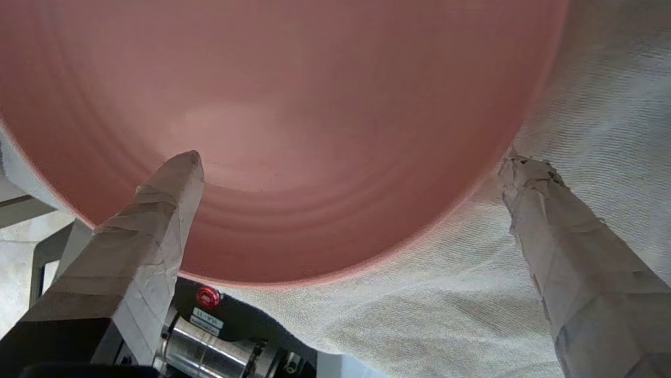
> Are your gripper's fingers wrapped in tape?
Yes, they are.
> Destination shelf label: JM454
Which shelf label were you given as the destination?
JM454
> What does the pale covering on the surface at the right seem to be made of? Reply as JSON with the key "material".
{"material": "fabric"}
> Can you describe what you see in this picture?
A large round pink dish sits over a whitish cloth between my two tape-wrapped gripper fingers, with some metal machinery and a red button at the bottom left.
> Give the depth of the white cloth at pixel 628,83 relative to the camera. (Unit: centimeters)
12.2 cm.
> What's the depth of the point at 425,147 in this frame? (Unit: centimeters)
14.8 cm.
